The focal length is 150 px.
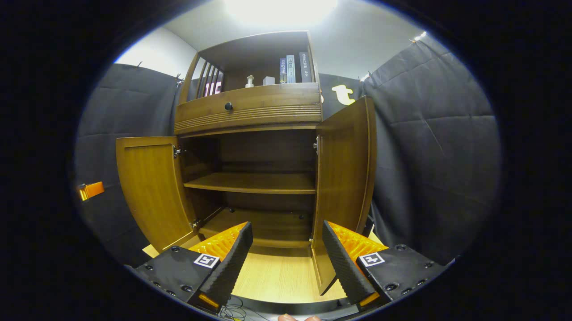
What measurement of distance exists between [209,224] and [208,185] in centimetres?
15.5

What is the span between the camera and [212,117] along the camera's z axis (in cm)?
20.9

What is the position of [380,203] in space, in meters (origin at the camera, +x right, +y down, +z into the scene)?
(0.366, 0.177, 0.450)

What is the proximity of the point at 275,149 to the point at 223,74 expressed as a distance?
0.363m

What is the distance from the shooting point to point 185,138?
0.261m

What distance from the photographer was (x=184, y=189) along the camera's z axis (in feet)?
0.854

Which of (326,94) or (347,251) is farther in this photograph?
(326,94)

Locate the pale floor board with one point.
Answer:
(277,276)

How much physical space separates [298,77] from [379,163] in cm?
46.4

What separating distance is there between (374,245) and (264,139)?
37.0 cm

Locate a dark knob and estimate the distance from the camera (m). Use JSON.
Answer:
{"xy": [228, 106], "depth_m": 0.198}

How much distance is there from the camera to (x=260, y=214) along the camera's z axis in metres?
0.412

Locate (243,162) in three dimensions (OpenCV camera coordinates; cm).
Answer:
(-12.6, -0.7, 40.4)

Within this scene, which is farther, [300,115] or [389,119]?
[389,119]

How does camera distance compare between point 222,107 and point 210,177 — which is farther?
point 210,177

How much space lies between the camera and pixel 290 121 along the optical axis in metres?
0.200

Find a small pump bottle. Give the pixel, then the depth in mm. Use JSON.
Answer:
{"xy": [250, 81], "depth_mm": 298}

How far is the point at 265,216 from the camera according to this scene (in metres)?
0.400

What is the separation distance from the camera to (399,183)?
38.3 cm

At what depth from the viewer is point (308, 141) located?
37.7cm
